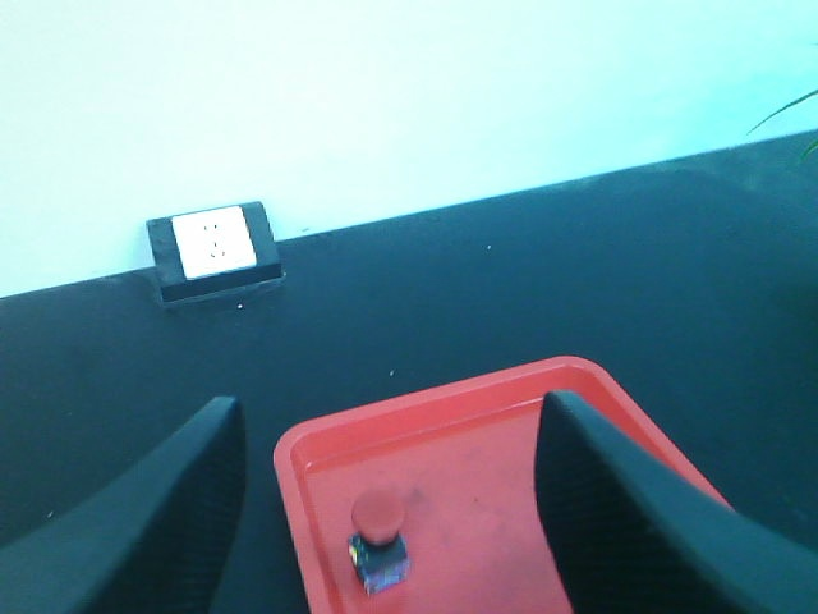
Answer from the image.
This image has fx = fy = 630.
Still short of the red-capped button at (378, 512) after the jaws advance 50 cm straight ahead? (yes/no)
no
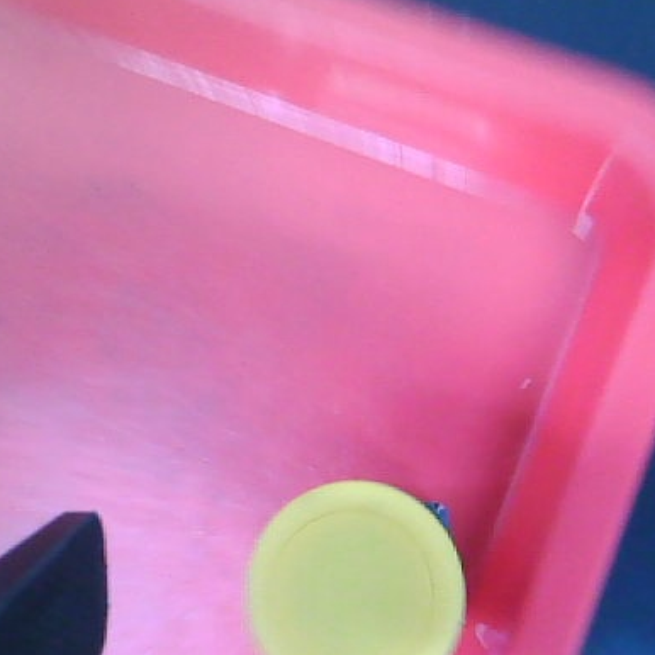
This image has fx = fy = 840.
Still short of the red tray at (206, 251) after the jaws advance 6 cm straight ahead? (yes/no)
yes
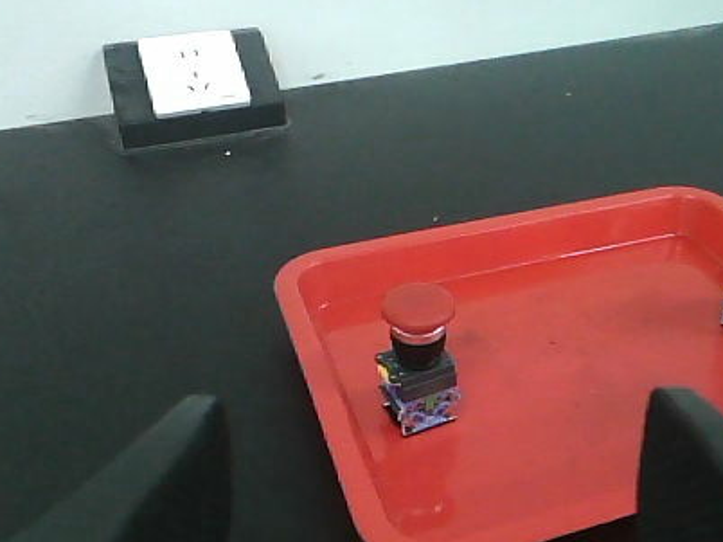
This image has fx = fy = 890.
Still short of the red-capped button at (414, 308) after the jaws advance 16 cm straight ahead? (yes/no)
yes
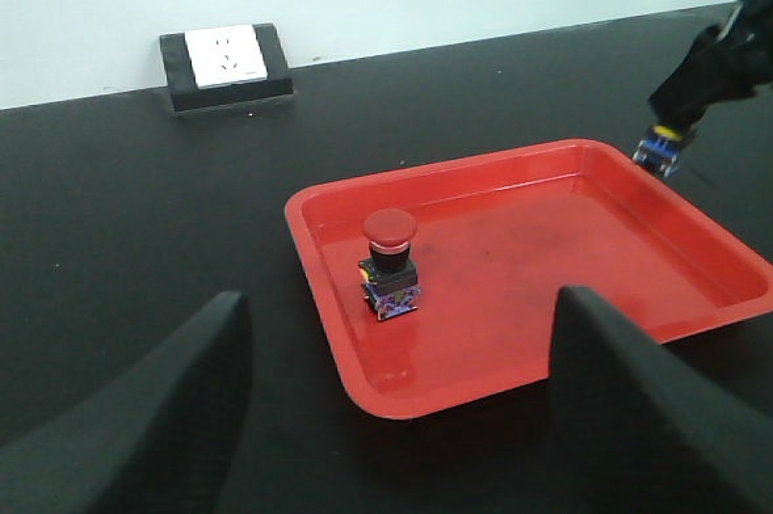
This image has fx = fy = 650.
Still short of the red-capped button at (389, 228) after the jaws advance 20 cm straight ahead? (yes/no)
yes
